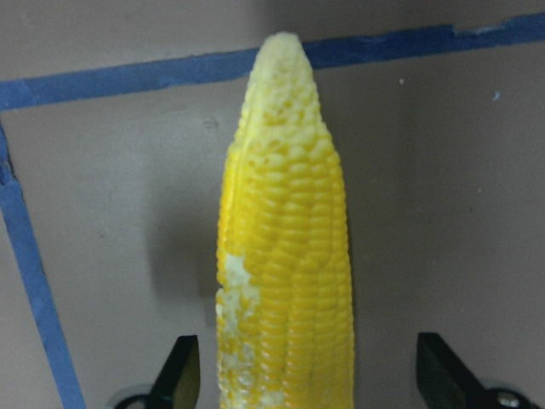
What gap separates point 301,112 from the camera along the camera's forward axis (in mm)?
121

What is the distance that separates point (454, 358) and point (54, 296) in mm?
155

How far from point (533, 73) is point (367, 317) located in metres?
0.119

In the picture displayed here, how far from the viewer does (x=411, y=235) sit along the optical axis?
0.549ft

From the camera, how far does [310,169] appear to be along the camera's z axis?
0.121 metres

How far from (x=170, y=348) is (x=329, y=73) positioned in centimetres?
13.4

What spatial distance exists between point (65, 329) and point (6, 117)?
0.090 m

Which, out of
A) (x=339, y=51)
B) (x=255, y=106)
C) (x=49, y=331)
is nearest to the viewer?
(x=255, y=106)

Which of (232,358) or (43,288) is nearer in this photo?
(232,358)

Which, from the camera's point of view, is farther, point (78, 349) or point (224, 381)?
point (78, 349)

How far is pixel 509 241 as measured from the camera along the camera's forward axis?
0.560 feet

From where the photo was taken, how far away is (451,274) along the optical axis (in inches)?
6.83

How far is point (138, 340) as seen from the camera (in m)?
0.174

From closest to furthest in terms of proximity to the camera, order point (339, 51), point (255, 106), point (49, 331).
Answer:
point (255, 106) → point (339, 51) → point (49, 331)

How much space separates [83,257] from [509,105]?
18.1cm

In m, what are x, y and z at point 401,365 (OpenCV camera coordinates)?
(0.059, 0.074, 0.184)

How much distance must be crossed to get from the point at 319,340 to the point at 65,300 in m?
0.109

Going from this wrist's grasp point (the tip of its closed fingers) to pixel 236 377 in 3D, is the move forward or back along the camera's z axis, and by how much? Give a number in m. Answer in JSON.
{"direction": "back", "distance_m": 0.028}

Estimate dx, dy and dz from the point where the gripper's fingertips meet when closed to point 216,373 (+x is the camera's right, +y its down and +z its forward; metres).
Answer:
(-0.038, 0.016, 0.013)

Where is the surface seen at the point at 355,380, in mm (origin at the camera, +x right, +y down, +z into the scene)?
(38, 82, 186)

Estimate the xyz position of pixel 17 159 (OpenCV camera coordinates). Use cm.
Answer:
(-9.8, -1.8, 15.0)

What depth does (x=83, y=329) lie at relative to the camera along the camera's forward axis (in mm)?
171

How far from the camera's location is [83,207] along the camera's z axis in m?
0.156

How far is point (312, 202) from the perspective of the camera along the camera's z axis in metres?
0.123

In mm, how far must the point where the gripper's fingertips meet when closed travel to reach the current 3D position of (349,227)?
52

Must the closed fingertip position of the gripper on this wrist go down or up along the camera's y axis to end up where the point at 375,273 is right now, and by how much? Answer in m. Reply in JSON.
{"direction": "up", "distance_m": 0.028}
